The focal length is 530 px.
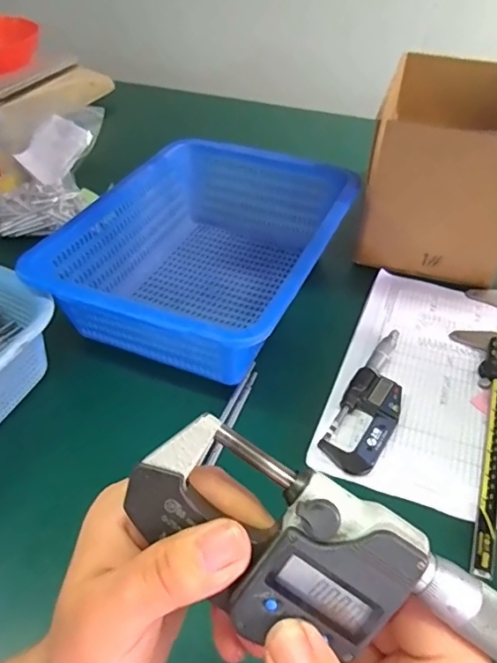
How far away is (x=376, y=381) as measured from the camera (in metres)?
0.525

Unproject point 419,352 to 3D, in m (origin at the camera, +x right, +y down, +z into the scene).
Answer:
(0.187, 0.023, 0.574)

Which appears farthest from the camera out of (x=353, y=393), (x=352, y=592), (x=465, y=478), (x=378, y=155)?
(x=378, y=155)

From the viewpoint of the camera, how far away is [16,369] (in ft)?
1.633

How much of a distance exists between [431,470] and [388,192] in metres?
0.329

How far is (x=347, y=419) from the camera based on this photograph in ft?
1.660

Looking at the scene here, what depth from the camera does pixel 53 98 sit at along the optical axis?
915mm

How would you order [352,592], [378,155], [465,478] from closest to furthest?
1. [352,592]
2. [465,478]
3. [378,155]

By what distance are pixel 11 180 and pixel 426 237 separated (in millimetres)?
576

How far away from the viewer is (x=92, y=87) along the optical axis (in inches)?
39.58

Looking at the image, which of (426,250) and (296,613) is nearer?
(296,613)

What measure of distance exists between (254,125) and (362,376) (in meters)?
0.813

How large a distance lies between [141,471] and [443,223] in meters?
0.551

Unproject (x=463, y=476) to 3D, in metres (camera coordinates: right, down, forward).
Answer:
(0.189, 0.128, 0.463)

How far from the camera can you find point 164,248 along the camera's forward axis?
0.709 metres

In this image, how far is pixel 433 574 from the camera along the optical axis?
0.551 ft

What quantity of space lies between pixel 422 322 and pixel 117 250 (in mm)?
371

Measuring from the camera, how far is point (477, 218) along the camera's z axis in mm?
608

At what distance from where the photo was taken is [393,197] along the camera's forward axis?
62.8 centimetres

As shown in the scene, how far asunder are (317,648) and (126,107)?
3.686 feet

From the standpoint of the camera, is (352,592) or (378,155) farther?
(378,155)

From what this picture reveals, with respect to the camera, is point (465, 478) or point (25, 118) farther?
point (25, 118)

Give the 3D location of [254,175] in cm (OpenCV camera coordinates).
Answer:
(0.8, -21.2, 71.1)
